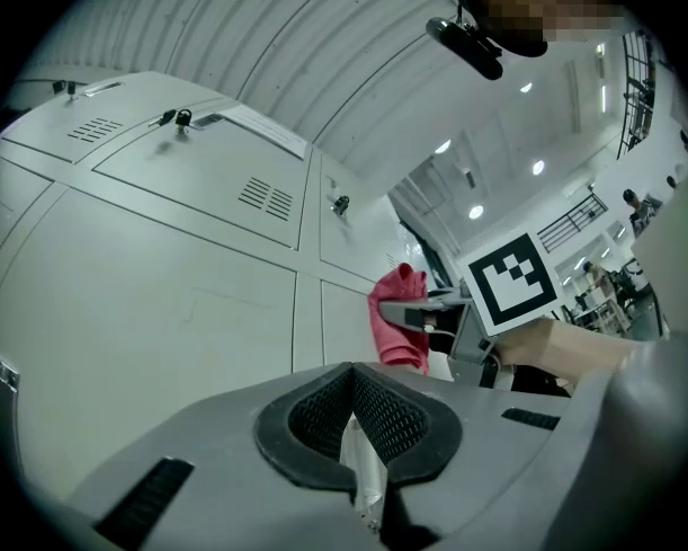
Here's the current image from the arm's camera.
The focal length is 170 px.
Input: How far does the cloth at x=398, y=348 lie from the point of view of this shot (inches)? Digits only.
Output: 7.3
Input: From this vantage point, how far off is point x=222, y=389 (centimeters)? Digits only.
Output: 8.5
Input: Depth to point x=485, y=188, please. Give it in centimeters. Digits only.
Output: 349.0
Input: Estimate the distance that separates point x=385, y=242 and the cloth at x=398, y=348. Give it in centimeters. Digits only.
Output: 27.5
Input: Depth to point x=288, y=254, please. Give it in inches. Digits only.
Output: 7.2
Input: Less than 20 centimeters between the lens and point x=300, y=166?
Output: No
